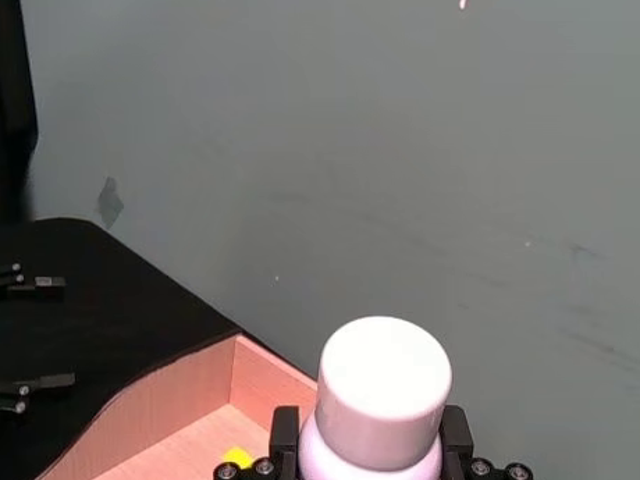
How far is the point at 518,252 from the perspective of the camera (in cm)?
39.2

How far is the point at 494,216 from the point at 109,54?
1.802 feet

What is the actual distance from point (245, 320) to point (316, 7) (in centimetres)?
33.8

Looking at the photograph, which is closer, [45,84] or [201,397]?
[201,397]

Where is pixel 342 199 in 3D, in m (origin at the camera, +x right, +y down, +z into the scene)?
(0.021, -0.036, 0.494)

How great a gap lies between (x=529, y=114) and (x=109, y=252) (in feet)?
1.881

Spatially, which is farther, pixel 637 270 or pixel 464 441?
pixel 637 270

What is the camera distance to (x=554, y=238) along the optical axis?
372 mm

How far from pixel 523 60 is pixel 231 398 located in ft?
0.987

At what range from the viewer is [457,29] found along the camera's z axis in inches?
15.40

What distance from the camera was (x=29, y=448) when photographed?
41.7 cm

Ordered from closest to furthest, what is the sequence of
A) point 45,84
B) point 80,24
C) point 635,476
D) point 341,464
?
point 341,464
point 635,476
point 80,24
point 45,84

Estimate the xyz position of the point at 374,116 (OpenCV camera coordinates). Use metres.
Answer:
(0.046, -0.102, 0.454)

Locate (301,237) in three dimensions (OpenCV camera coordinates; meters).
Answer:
(-0.018, -0.003, 0.540)

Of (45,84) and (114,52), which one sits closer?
(114,52)

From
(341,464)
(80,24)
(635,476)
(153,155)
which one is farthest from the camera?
(80,24)

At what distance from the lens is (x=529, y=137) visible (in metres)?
0.370

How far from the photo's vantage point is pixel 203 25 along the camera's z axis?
0.577 meters

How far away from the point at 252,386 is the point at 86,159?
580 millimetres

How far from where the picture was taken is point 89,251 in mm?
737

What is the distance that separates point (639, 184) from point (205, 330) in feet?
1.460

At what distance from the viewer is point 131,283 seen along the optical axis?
0.675 meters

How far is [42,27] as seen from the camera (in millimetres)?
817
